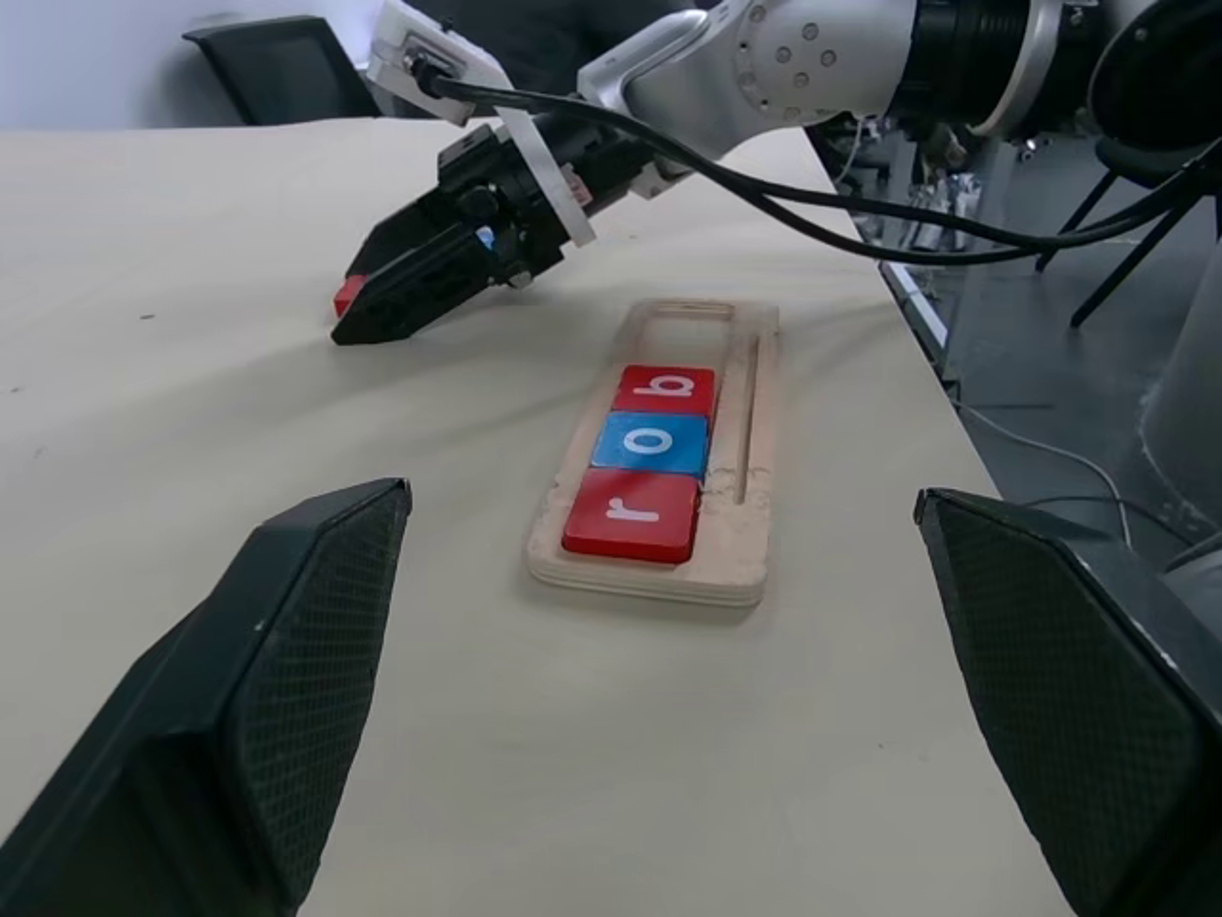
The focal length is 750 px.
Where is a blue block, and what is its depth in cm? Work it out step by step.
Position in the image: (669, 444)
Endpoints: (601, 436), (707, 448)
Size in pixels = √((707 − 601)² + (448 − 436)²) = 107 px
Real size ≈ 3.1 cm
Depth = focal length × real size ÷ size in pixels = 750 × 3.1 ÷ 107 = 21.7 cm
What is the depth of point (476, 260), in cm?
28.7
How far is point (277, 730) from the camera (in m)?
0.063
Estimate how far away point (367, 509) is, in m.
0.087
